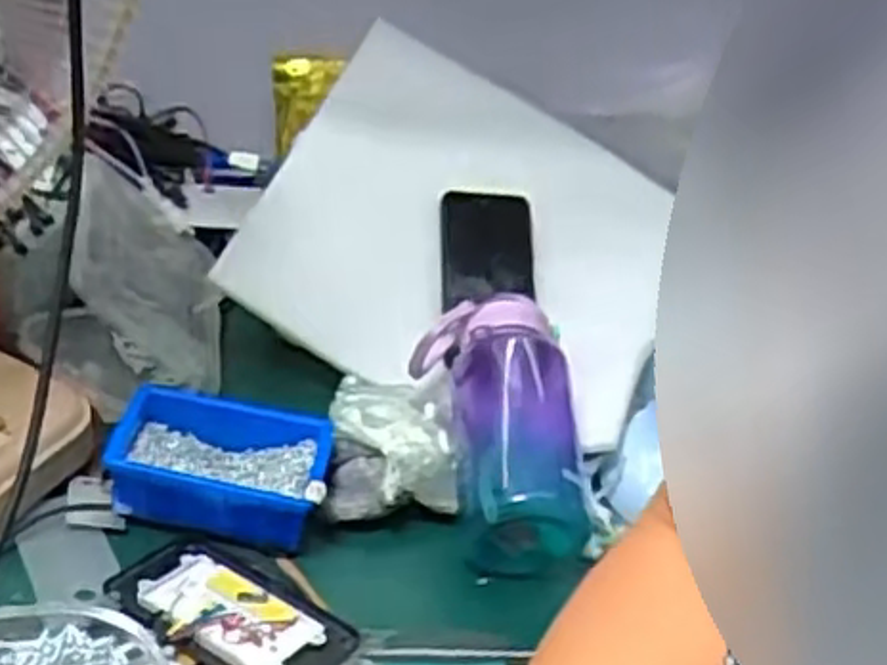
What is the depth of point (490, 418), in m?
0.766
